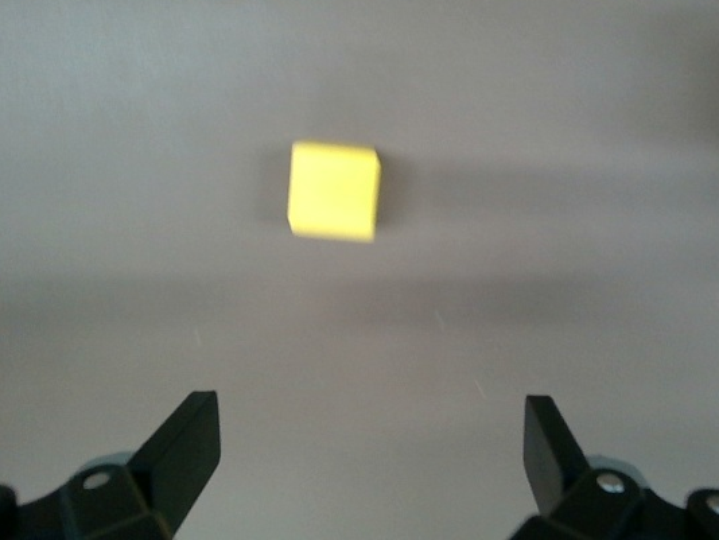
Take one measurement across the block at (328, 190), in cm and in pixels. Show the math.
Real span: about 5.3 cm
Edge pixels: (288, 187), (379, 195)
Span in pixels = sqrt((379 - 288)^2 + (195 - 187)^2) = 91 px
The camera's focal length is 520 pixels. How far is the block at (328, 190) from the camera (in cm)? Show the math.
Distance from the camera = focal length * real span / span in pixels = 520 * 5.3 / 91 = 30.3 cm
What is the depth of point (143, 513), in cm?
9.7
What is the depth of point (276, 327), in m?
0.374
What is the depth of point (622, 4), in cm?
34.9
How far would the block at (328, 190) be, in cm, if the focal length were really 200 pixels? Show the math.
Distance from the camera = focal length * real span / span in pixels = 200 * 5.3 / 91 = 11.6 cm
